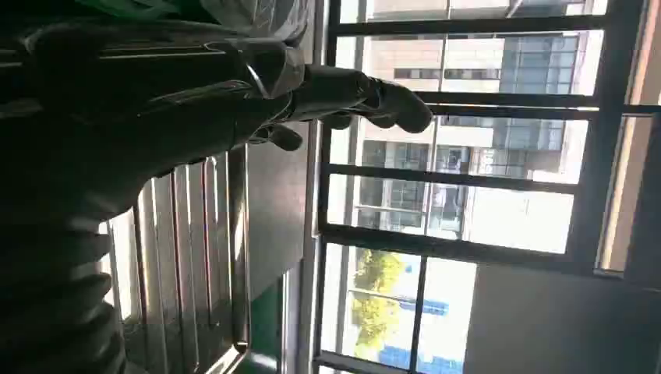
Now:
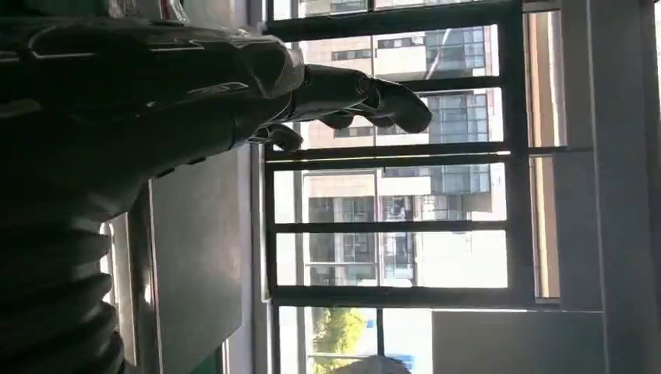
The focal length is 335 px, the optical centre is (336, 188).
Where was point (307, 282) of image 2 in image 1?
[354, 223]
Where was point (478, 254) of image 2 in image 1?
[536, 215]
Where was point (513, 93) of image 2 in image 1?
[616, 39]
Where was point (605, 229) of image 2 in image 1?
out of view
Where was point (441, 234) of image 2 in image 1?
[497, 191]
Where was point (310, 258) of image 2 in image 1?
[359, 200]
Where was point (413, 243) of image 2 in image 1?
[464, 196]
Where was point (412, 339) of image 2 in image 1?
[452, 289]
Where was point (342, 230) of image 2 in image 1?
[392, 176]
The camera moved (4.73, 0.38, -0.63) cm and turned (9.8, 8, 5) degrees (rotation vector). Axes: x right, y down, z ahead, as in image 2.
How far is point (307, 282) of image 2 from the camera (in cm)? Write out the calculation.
Same point in image 1: (354, 223)
Lens distortion: small
Without the rotation = (354, 223) rotated by (-9.8, -8, -5) degrees = (313, 283)
Parallax in x = 313 - 307 = 6 px, too small to triangulate
Depth by eye ≈ 242.8 cm
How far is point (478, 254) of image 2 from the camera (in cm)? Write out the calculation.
Same point in image 1: (536, 215)
Lens distortion: small
Without the rotation = (536, 215) rotated by (-9.8, -8, -5) degrees = (485, 255)
Parallax in x = 485 - 478 = 7 px, too small to triangulate
Depth by eye ≈ 209.2 cm
